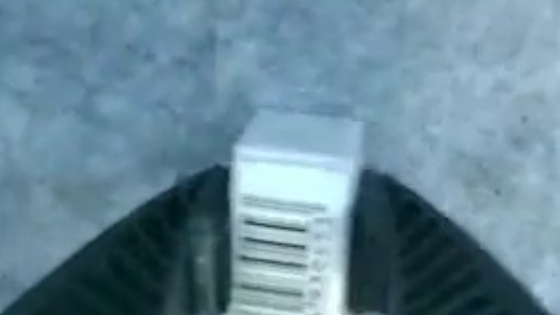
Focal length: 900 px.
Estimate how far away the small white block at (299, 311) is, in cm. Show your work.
Real span: about 1.6 cm
Endpoints: (225, 306), (344, 314)
Span in the image = sqrt((344 - 225)^2 + (314 - 306)^2) = 119 px
Depth = focal length * real span / span in the image = 900 * 1.6 / 119 = 12.1 cm
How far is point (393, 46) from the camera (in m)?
0.122
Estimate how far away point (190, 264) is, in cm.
11.2
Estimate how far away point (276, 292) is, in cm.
11.5
